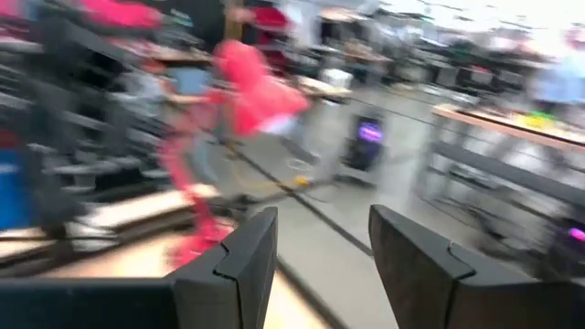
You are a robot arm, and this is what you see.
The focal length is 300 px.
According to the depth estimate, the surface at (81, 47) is 11.4 inches from the camera.
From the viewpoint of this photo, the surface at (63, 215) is 22.5 inches away.
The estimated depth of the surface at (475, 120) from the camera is 83.8 inches.
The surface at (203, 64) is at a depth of 87.7 inches.
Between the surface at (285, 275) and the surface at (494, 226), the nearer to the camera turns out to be the surface at (285, 275).
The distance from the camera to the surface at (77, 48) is 11.5 inches.
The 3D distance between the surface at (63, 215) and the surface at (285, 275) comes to 18.2 inches.
